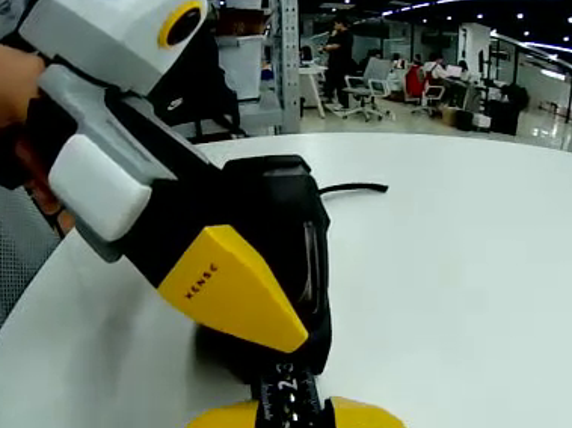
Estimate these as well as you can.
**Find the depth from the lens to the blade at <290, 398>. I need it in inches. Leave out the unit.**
4.2

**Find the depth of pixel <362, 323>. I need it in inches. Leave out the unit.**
6.4

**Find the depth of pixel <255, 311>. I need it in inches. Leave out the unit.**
3.9

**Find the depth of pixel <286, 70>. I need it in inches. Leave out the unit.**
35.1

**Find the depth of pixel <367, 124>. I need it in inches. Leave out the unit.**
153.1

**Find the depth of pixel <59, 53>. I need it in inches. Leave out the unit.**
3.3

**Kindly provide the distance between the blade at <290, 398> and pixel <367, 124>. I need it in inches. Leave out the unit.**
161.7

